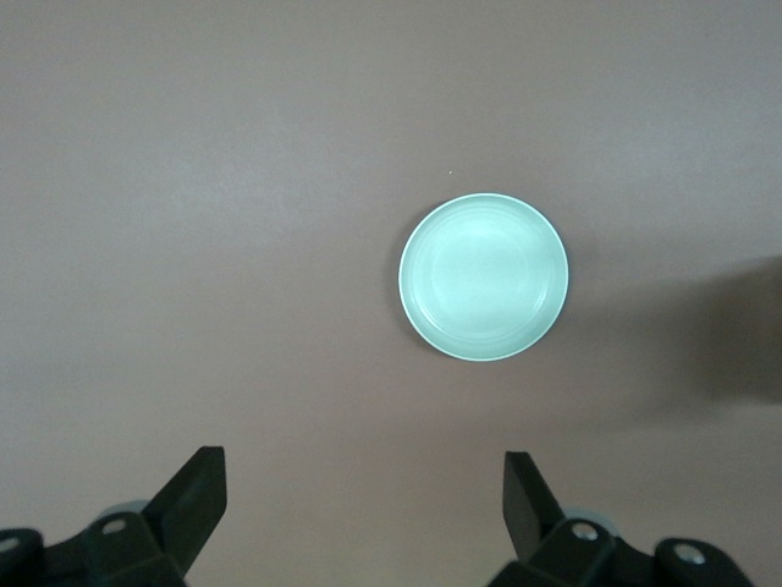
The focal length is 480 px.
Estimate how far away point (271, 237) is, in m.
0.549
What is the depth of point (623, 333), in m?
0.548
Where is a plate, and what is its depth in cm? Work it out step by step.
Pixel: (484, 259)
Edge pixels: (398, 276), (567, 276)
Size in pixels = 567 - 398 = 169 px
True size: about 18.7 cm
Distance from the camera = focal length * true size / size in pixels = 480 * 18.7 / 169 = 53.1 cm
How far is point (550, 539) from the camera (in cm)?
9.4
